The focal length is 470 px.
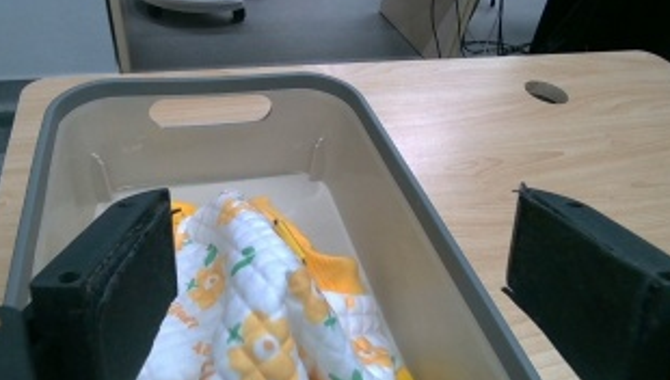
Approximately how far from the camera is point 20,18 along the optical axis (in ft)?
3.844

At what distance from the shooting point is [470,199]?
0.395m

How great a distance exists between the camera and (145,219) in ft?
0.278

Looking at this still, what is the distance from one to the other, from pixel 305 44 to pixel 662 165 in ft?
4.831

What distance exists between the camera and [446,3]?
65.40 inches

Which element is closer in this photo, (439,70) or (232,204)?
(232,204)

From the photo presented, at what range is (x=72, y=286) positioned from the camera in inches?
2.37

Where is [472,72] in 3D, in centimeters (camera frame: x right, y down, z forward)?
(15.9, -13.8, 56.4)

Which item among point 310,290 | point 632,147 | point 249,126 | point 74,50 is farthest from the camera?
point 74,50

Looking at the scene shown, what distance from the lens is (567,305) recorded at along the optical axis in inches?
3.34

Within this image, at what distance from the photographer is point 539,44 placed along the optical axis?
1.521 m

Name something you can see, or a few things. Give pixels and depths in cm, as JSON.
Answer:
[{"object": "grey bin", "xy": [439, 288], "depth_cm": 23.6}, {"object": "table", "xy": [614, 134], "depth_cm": 50.7}, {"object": "quilted cloth", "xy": [258, 353], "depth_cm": 16.5}]

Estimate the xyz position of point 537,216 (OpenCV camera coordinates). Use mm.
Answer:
(38, 5, 92)

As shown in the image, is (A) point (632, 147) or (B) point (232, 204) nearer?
(B) point (232, 204)

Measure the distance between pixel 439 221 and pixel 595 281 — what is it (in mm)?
162

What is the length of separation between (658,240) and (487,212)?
5.43 inches

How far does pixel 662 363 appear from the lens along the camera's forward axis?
7.1cm

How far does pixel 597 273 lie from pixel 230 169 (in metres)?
0.302
